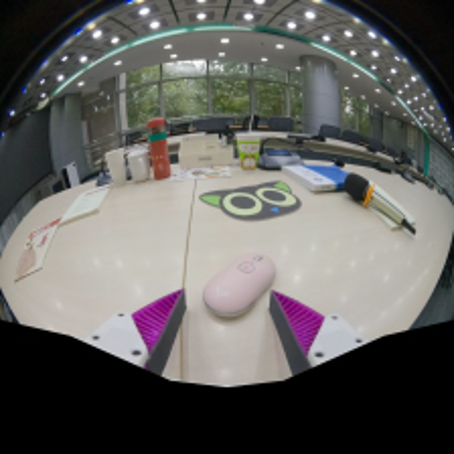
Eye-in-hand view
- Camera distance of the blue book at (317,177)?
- Around 49.1 cm.
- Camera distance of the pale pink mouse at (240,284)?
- Around 19.1 cm.
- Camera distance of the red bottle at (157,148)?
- Around 52.5 cm.
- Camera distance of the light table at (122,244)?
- Around 29.5 cm.
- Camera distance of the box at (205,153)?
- Around 65.5 cm.
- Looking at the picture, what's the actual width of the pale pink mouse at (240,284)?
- Around 5.3 cm across.
